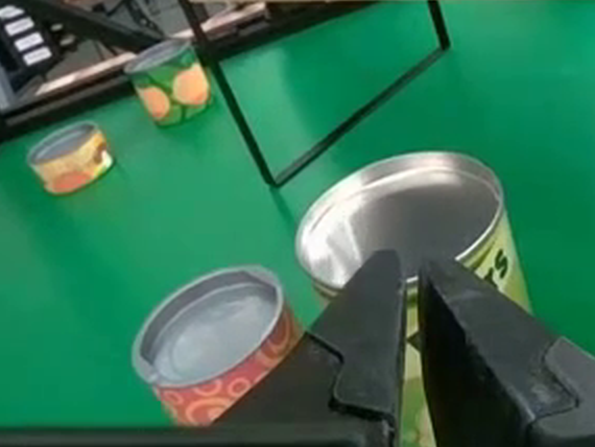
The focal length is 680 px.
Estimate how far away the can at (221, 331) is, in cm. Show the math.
Actual size ≈ 6.1 cm
Opposite edges: (154, 390), (279, 282)
Size in the image = √((279 − 154)² + (390 − 282)²) = 165 px
Distance = focal length × actual size / size in the image = 680 × 6.1 / 165 = 25.1 cm
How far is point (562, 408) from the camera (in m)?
0.062
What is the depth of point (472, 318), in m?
0.081
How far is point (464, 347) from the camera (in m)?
0.079
